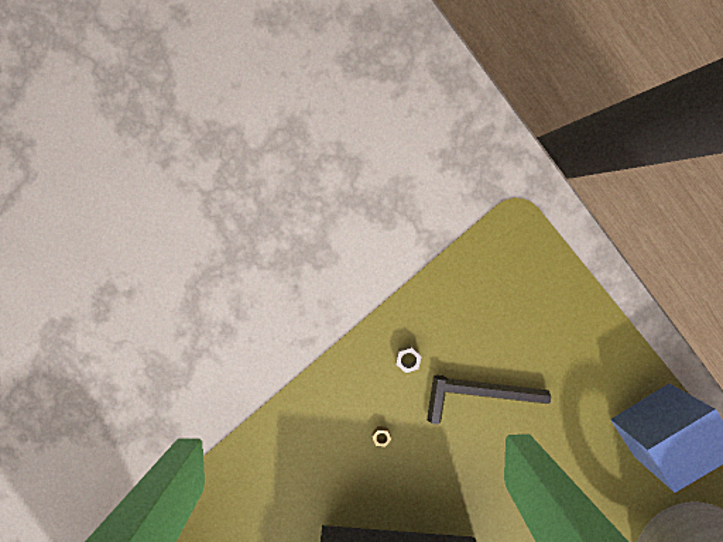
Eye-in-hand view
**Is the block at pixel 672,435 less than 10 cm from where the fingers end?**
No.

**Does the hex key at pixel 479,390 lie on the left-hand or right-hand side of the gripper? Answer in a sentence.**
To center on the hex key at pixel 479,390, the arm must translate right.

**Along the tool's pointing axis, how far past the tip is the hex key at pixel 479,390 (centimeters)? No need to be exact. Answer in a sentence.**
The fingertips would come level with the hex key at pixel 479,390 after a forward move of 11 cm.

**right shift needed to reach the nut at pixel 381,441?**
Yes.

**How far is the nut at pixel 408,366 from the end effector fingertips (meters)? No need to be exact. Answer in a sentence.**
The distance separating the nut at pixel 408,366 from the fingertips is 0.12 m.

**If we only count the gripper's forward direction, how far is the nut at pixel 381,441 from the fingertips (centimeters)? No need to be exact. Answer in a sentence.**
In the pointing direction, the distance still to close between the jaws and the nut at pixel 381,441 is 12 cm.

